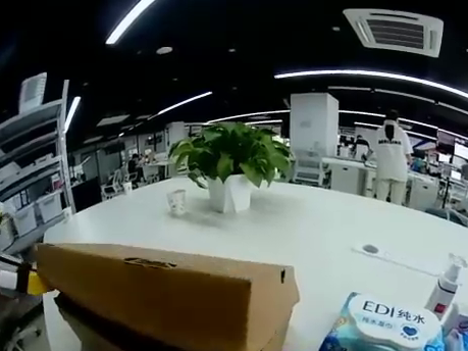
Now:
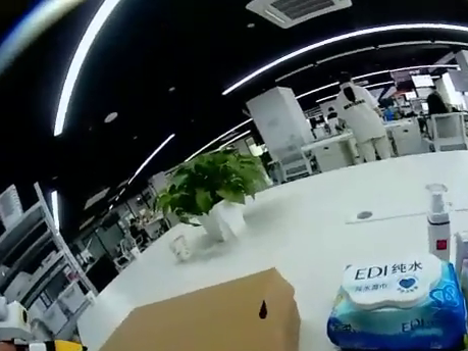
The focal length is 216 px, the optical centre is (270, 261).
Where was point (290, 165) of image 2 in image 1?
[303, 169]
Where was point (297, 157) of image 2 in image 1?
[313, 164]
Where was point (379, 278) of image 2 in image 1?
[386, 316]
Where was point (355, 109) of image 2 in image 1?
[388, 147]
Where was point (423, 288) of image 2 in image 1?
[422, 340]
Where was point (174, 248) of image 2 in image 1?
[171, 199]
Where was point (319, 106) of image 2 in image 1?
[355, 128]
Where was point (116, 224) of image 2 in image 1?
[118, 153]
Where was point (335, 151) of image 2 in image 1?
[352, 175]
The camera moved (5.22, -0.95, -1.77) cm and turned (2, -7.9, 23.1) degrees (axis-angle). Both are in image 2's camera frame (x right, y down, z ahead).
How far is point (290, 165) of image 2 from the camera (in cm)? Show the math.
In image 1: (303, 169)
Lens distortion: too large to triangulate
Depth by eye ≈ 312.0 cm
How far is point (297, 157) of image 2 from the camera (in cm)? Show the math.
In image 1: (313, 164)
Lens distortion: too large to triangulate
Depth by eye ≈ 302.0 cm
